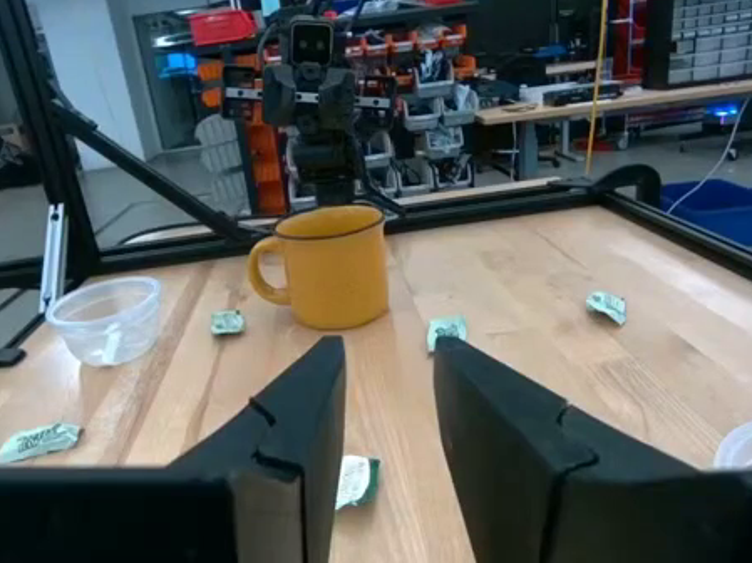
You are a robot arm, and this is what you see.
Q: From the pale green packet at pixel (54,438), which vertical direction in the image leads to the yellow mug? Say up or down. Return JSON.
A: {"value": "up"}
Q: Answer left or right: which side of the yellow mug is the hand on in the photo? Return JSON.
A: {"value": "right"}
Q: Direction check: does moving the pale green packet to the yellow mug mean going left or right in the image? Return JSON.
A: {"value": "right"}
